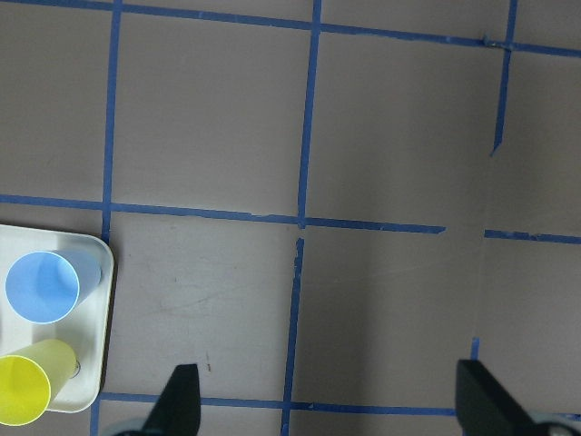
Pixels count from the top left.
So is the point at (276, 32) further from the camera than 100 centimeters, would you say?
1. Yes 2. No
2.

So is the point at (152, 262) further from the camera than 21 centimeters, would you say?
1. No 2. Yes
2.

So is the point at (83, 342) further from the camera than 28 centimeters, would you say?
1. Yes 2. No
1.

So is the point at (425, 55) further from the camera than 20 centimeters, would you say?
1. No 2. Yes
2.

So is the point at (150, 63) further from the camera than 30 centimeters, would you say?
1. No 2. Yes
2.

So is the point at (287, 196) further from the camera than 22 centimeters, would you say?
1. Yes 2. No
1.

